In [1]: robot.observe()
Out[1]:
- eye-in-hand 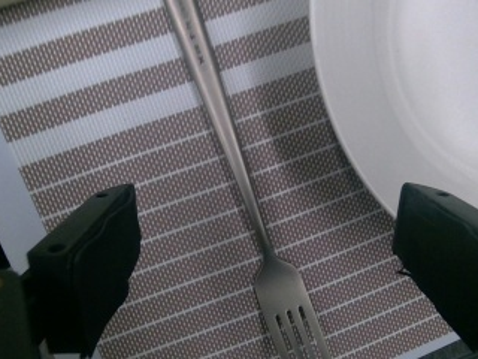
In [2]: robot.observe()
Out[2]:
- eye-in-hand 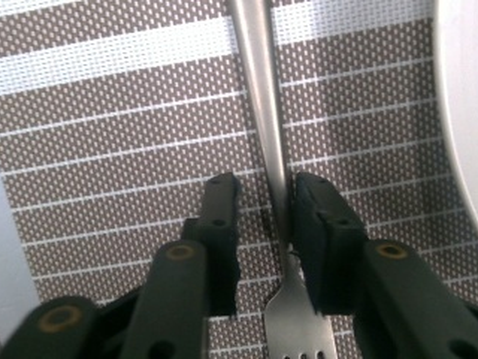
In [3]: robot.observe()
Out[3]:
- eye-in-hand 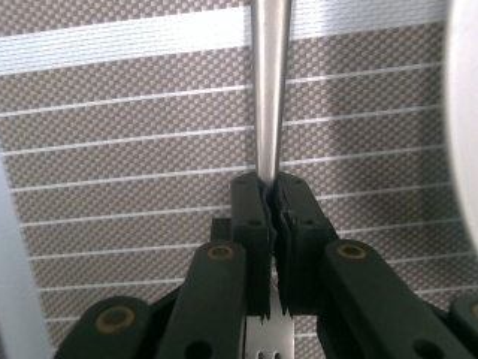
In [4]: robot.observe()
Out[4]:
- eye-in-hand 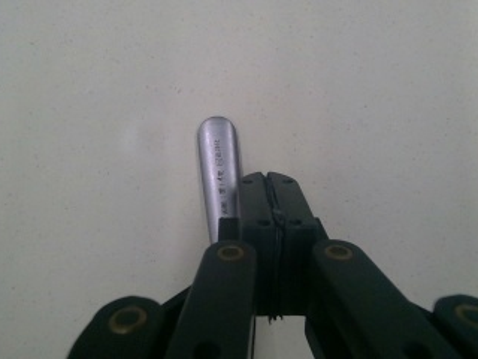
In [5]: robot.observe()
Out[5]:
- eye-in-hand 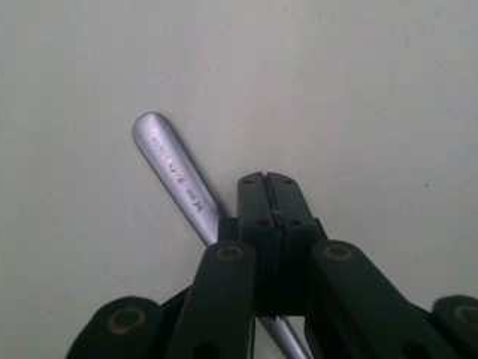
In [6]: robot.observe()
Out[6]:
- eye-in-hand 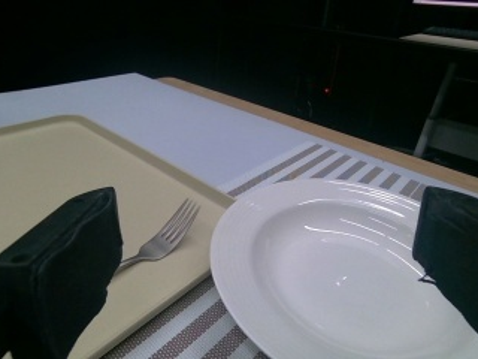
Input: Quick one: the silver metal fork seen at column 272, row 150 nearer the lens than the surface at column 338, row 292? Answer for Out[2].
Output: Nope
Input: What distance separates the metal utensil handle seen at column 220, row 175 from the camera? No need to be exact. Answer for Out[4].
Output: Around 12 cm
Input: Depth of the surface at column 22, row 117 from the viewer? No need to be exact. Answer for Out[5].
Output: Around 12 cm
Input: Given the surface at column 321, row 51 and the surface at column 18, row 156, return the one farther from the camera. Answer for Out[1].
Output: The surface at column 18, row 156
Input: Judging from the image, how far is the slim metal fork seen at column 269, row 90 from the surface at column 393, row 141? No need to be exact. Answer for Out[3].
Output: Around 5 cm
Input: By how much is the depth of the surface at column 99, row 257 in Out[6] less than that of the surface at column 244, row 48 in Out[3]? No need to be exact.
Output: 2 cm
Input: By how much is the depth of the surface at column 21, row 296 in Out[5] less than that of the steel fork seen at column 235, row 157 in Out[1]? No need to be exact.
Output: 3 cm
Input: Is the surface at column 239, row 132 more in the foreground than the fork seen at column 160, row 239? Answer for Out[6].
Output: Nope
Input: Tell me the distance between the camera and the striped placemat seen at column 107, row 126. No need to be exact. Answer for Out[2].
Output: Around 11 cm
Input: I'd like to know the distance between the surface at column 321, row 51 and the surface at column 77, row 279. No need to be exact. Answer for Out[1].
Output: Around 10 cm
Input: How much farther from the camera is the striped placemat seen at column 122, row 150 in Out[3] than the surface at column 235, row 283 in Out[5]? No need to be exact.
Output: 5 cm
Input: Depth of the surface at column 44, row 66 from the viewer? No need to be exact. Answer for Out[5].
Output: Around 12 cm
